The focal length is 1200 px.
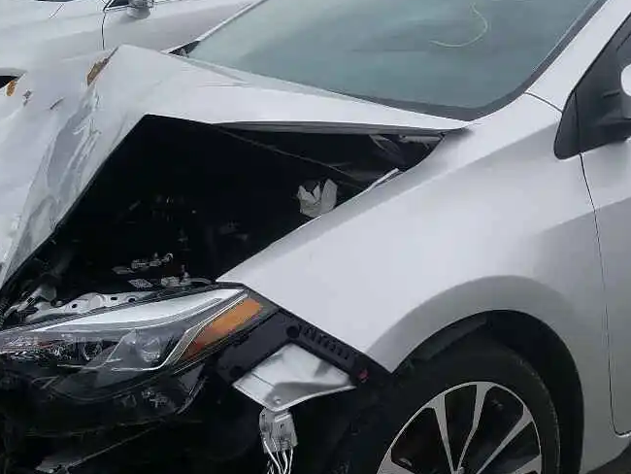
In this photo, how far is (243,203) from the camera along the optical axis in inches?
121

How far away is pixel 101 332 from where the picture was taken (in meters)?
2.39

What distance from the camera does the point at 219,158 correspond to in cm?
296

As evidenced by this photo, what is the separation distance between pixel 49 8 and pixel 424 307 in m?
4.77

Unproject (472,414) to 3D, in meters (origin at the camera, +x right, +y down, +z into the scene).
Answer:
(0.35, 0.39, 2.65)

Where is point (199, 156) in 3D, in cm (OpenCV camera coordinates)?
(-27, -19, 294)

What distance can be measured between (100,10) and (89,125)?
3.93 meters

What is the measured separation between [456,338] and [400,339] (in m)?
0.17

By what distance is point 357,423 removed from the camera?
2481 mm

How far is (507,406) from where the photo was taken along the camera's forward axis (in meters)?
2.71

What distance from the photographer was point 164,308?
2.44 m

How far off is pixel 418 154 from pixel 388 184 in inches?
4.8

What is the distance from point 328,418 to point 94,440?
1.50 feet

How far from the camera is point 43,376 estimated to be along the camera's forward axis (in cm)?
236

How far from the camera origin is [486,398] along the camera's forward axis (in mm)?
2669

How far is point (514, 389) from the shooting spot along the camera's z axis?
2.70 meters

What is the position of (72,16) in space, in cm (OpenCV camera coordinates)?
(-129, -119, 667)

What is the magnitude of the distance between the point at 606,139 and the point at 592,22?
35 cm
